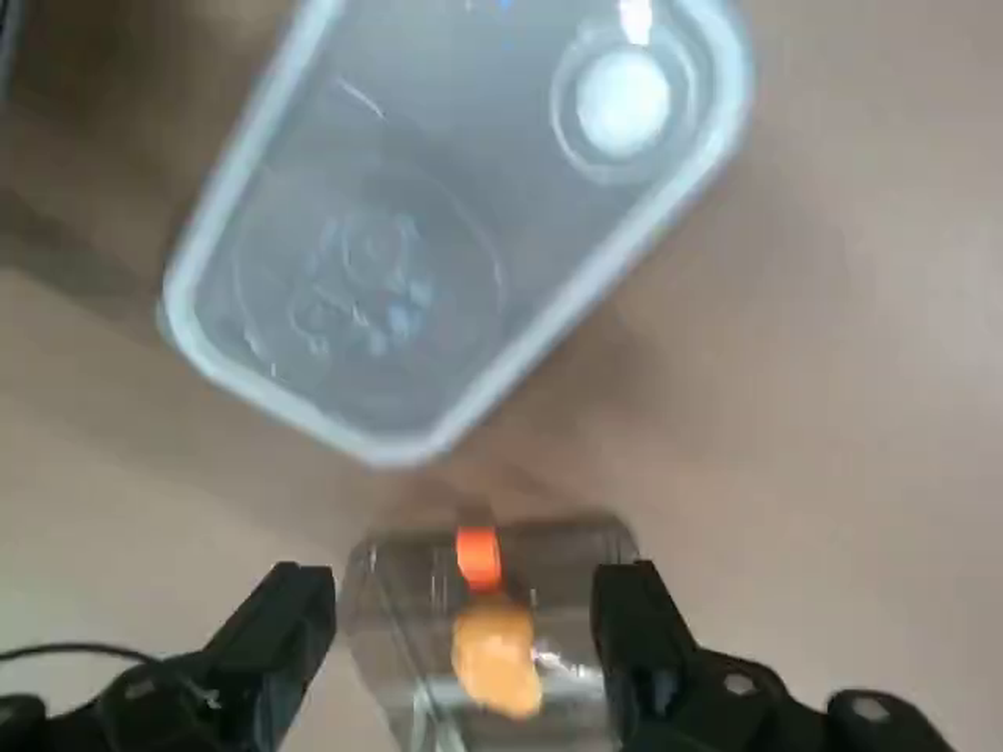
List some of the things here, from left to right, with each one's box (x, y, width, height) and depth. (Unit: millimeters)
1. clear plastic container: [163, 0, 589, 465]; 186 mm
2. clear plastic container: [339, 515, 299, 237]; 296 mm

